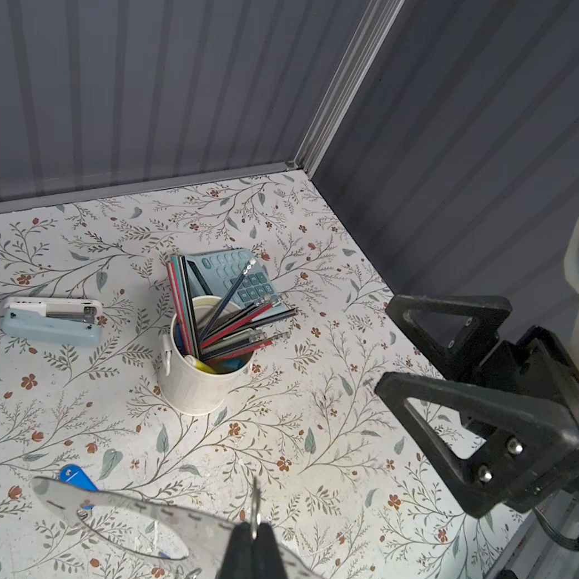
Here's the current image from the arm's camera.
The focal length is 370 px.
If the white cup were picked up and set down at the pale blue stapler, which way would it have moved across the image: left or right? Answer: Left.
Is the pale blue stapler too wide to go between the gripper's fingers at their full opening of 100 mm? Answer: No.
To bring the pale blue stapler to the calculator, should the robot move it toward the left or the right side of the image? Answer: Right.
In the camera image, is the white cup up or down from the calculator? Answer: Down.
